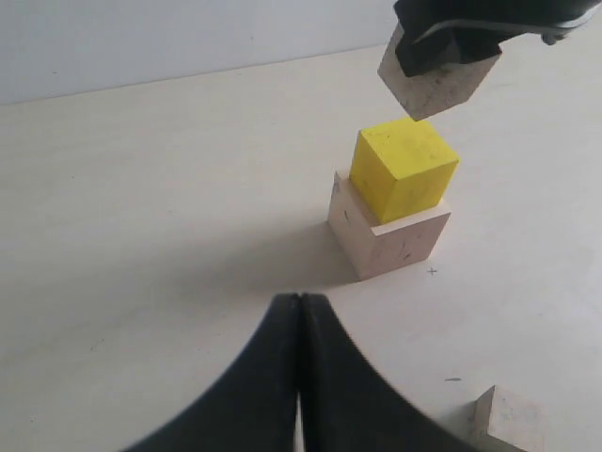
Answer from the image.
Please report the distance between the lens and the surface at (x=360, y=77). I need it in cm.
66.3
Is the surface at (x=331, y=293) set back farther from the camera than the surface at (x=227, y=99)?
No.
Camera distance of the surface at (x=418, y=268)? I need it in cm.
46.7
